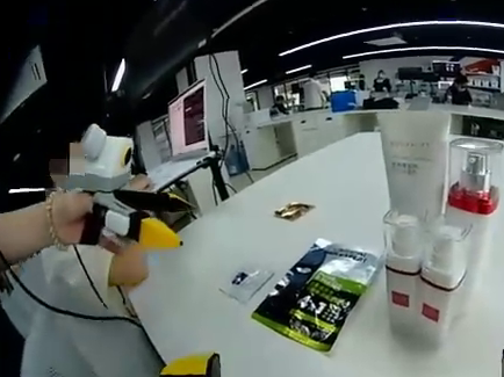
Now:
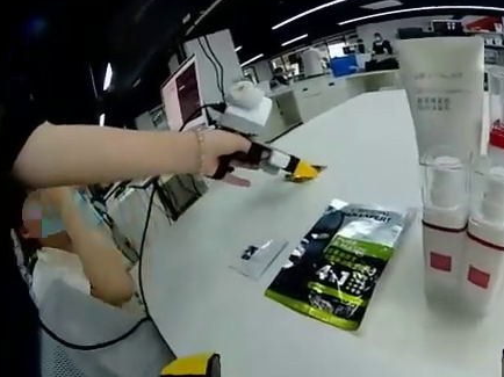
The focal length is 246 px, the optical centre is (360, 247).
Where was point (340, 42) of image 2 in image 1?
[342, 75]
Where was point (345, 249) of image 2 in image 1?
[324, 284]
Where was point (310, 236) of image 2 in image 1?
[295, 269]
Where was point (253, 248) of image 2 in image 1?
[243, 275]
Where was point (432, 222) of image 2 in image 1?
[393, 266]
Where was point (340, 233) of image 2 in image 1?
[322, 269]
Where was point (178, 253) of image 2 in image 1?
[171, 270]
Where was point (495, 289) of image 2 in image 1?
[445, 323]
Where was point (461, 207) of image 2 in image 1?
[417, 255]
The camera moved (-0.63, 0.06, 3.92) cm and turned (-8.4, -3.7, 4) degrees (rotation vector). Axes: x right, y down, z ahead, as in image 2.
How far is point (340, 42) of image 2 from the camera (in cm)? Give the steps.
Same point in image 1: (342, 75)
Lens distortion: too large to triangulate
Estimated depth ≈ 431.9 cm
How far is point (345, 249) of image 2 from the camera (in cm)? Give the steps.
Same point in image 1: (324, 284)
Lens distortion: small
Without the rotation = (324, 284) rotated by (8.4, 3.7, -4) degrees = (342, 249)
Parallax in x = 342 − 345 = -3 px, too small to triangulate
Estimated depth ≈ 25.8 cm
